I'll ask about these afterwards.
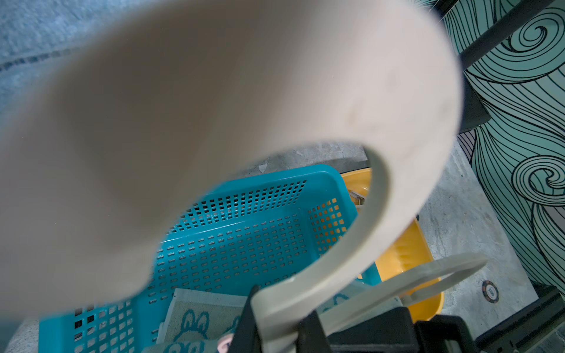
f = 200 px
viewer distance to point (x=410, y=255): 372 millimeters
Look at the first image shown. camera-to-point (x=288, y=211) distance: 369 millimeters
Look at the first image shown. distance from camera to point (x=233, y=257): 327 millimeters
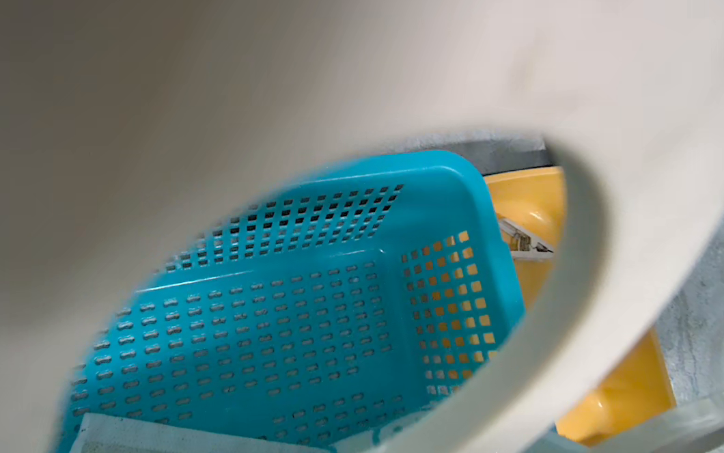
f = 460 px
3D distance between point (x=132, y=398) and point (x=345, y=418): 148 millimeters
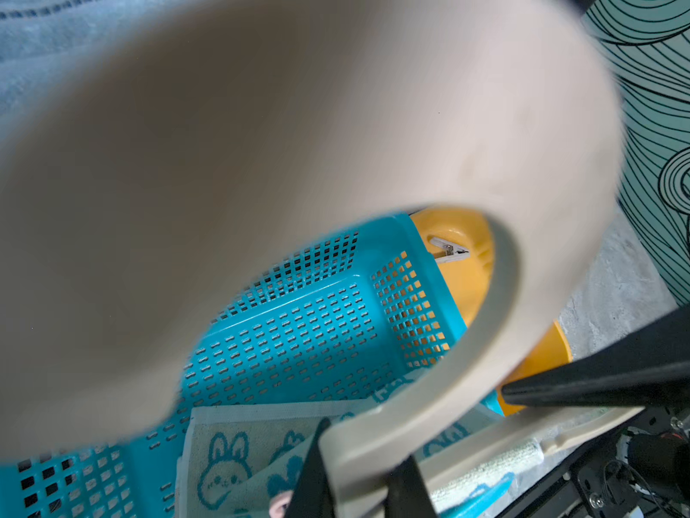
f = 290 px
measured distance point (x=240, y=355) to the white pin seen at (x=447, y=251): 289 millimeters
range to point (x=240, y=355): 321 millimeters
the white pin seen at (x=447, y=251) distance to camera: 399 millimeters
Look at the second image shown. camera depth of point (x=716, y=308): 488 millimeters
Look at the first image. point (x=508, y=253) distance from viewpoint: 470 millimeters
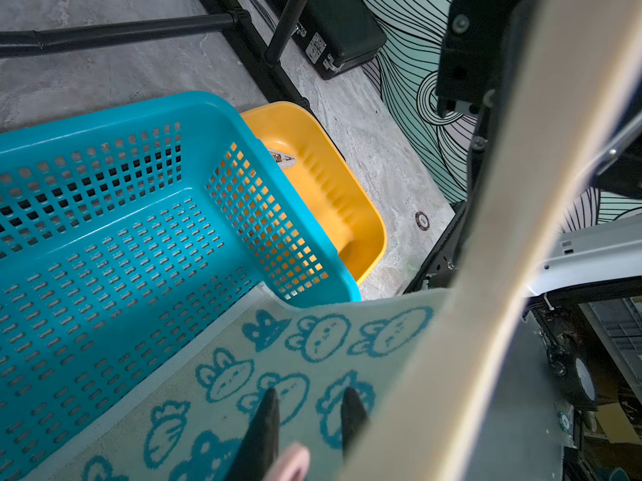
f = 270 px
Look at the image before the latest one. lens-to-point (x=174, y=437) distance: 294 millimeters
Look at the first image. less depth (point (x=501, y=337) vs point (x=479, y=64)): point (x=501, y=337)
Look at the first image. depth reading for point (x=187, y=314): 287 millimeters
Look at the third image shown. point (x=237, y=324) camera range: 329 millimeters
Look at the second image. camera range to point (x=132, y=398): 306 millimeters
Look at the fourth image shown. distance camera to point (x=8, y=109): 253 millimeters
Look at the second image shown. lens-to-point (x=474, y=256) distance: 302 millimeters
